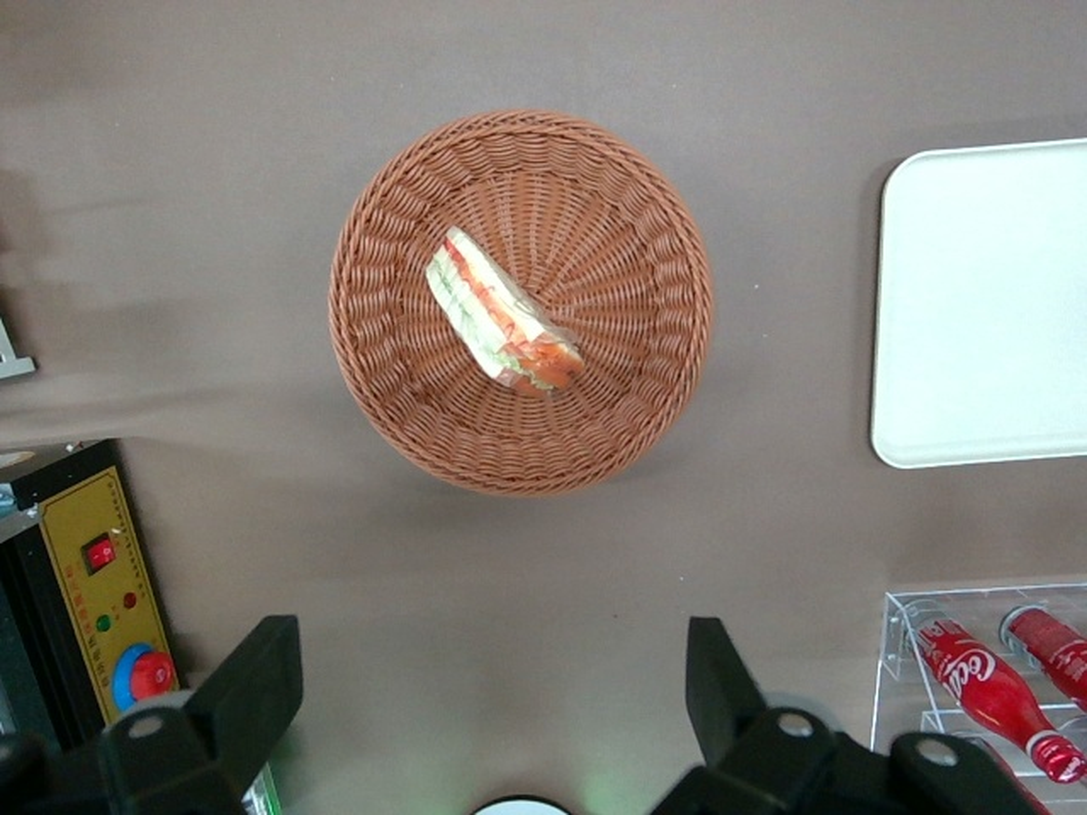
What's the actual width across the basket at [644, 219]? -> Around 29.2cm
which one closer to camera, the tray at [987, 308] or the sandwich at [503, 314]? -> The sandwich
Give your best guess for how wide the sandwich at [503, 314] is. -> Around 5.5cm
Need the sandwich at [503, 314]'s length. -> Around 14.5cm
